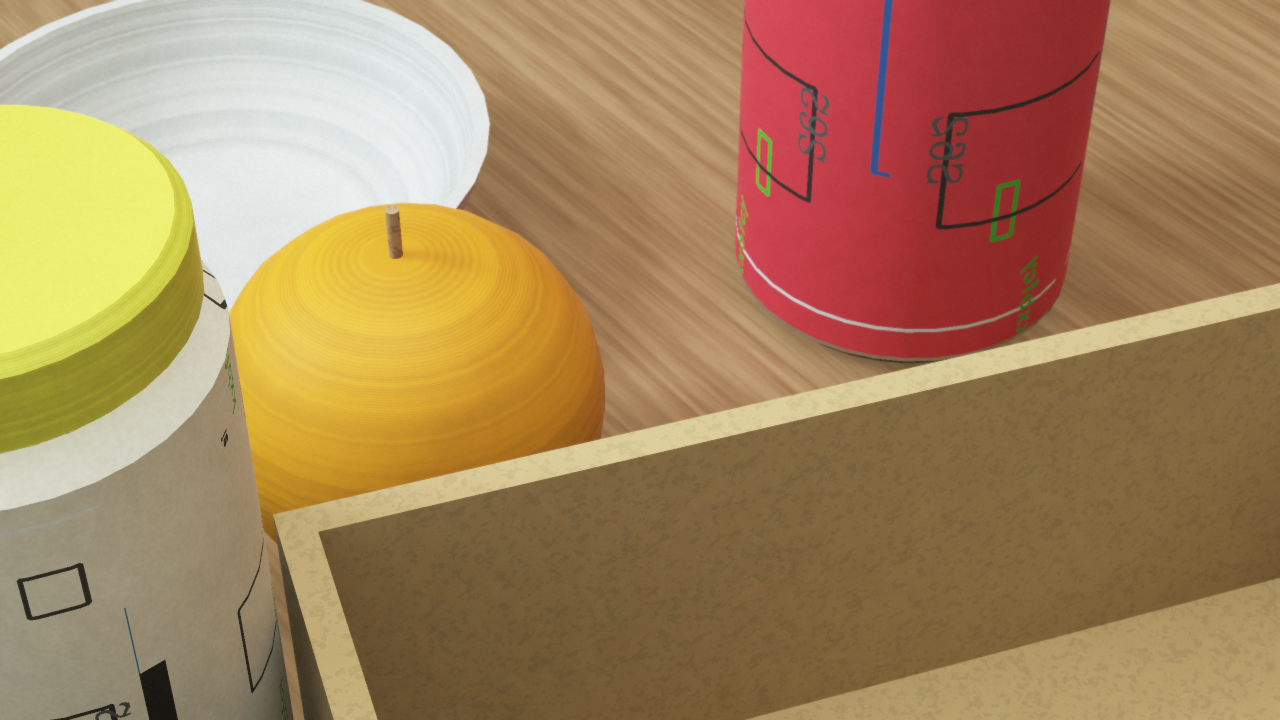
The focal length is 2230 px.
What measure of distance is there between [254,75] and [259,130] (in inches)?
0.54

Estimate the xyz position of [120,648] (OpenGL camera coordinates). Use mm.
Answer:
(-67, -37, -289)

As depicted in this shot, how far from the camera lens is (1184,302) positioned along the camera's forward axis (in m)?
0.496

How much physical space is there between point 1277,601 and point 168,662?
224 millimetres

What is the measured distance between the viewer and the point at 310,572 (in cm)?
33.2

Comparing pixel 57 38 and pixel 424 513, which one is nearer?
pixel 424 513

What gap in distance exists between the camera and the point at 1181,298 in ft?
1.631

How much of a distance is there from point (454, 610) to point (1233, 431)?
14.2 centimetres

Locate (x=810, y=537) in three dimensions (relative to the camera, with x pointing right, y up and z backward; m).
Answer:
(0.029, -0.030, -0.377)

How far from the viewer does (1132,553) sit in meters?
0.409

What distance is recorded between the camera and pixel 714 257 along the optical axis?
508 millimetres

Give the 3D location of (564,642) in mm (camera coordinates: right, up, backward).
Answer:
(-13, -47, -374)

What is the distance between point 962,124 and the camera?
43.5 cm

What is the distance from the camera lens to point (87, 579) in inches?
10.98

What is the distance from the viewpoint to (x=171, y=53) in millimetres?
533

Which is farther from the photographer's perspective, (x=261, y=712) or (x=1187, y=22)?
(x=1187, y=22)

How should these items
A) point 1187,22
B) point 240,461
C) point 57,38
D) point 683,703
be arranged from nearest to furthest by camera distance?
point 240,461 < point 683,703 < point 57,38 < point 1187,22

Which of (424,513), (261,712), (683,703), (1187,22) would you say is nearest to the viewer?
(261,712)

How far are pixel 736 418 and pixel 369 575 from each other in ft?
0.207

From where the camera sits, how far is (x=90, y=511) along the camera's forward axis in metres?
0.272

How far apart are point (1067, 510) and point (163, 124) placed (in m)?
0.247

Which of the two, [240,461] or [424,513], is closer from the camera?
[240,461]

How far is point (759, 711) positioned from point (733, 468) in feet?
0.209
